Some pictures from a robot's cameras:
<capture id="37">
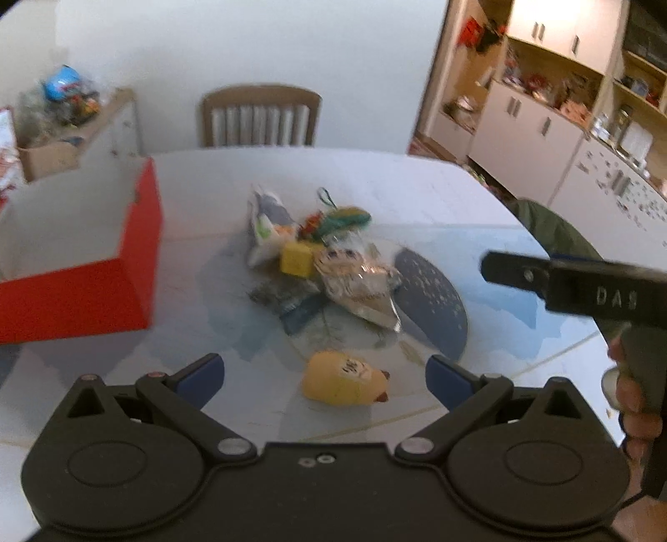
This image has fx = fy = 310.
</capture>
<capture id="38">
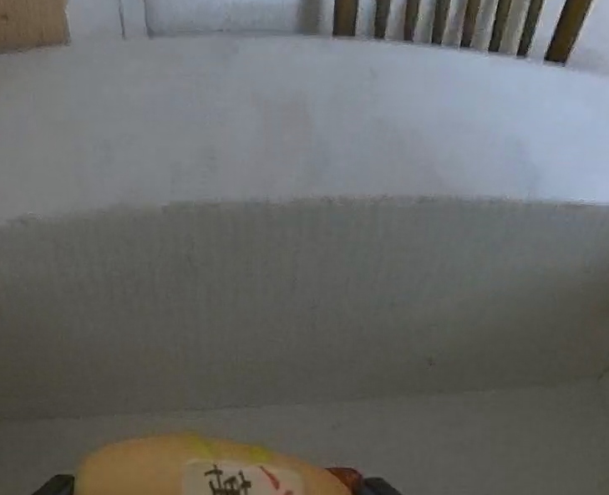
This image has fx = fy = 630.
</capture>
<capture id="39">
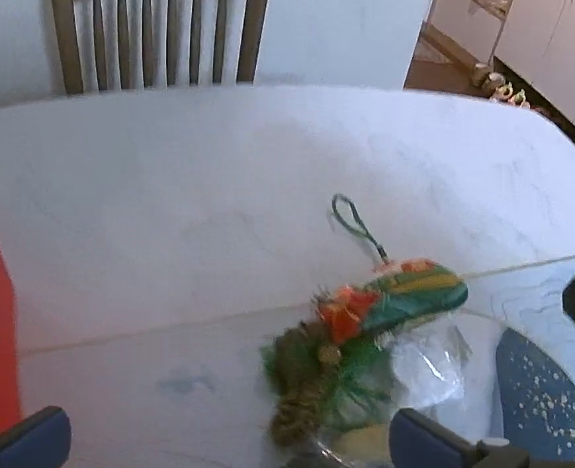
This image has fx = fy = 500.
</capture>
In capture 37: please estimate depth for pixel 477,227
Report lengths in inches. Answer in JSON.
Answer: {"answer_in": 21.6}
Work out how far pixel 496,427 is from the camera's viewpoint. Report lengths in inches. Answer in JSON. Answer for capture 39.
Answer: {"answer_in": 11.9}
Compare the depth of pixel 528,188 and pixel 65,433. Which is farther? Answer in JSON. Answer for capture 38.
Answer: {"answer": "pixel 528,188"}
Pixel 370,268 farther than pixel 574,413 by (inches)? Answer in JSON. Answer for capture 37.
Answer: {"answer_in": 11.2}
